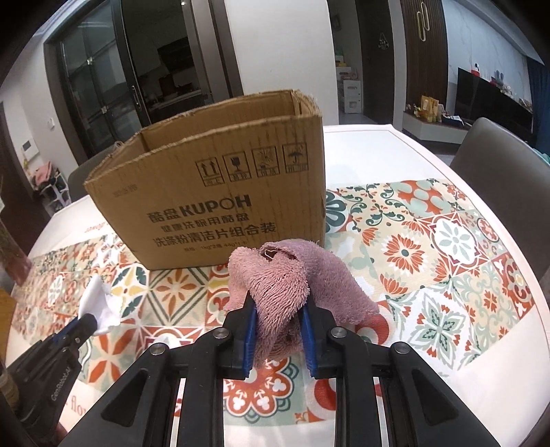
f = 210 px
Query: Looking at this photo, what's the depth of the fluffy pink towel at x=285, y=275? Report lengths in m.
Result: I'd say 0.106m.
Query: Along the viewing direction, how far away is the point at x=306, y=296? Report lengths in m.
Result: The depth is 0.100m.
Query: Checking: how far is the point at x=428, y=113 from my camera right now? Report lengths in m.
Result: The camera is 1.523m from the point at x=428, y=113.
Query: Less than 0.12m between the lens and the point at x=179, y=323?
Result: Nope.
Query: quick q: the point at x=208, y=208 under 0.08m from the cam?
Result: Nope.
